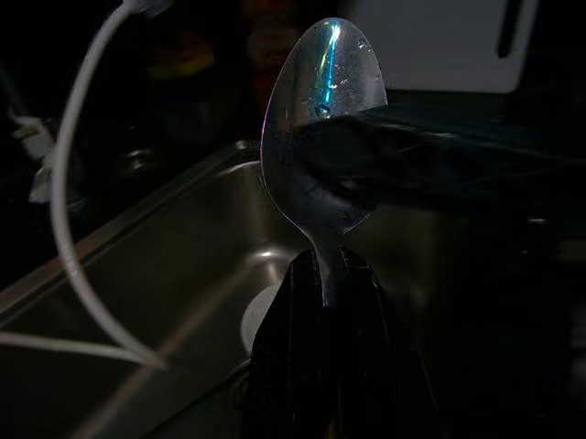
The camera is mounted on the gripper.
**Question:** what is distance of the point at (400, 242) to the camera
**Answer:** About 49.8 centimeters.

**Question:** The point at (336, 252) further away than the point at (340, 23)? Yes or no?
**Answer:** no

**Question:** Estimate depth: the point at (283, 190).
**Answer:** About 11.3 centimeters.

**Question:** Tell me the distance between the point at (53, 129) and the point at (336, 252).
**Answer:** About 41.1 centimeters.

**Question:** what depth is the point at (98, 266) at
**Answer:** 41.8 centimeters, roughly.

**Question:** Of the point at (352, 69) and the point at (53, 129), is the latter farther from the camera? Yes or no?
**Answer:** yes

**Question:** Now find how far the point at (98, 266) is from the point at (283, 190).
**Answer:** Somewhere around 38.2 centimeters.

